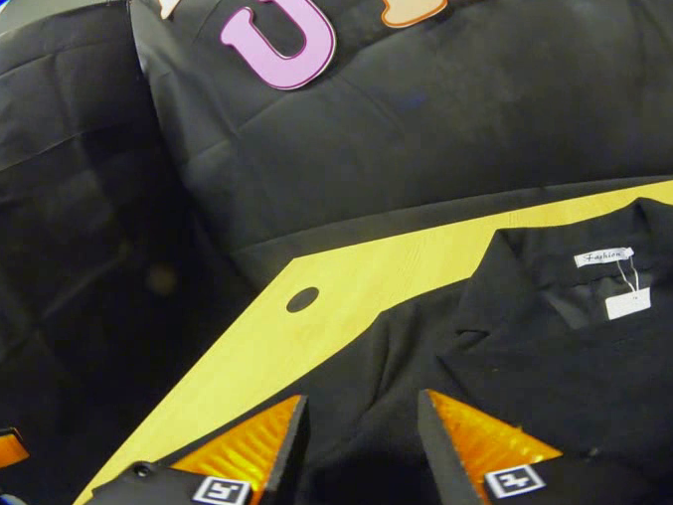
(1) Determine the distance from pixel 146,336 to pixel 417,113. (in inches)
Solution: Approx. 40.2 in
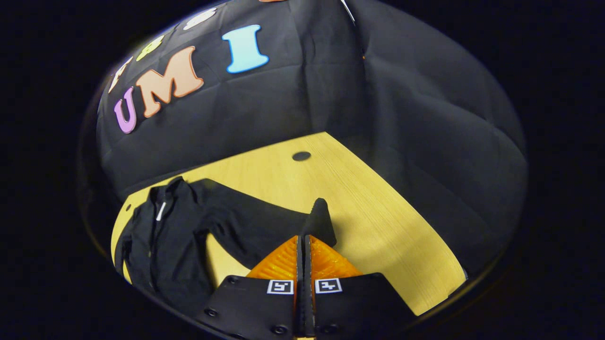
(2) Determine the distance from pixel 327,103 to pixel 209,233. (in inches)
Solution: Approx. 24.0 in
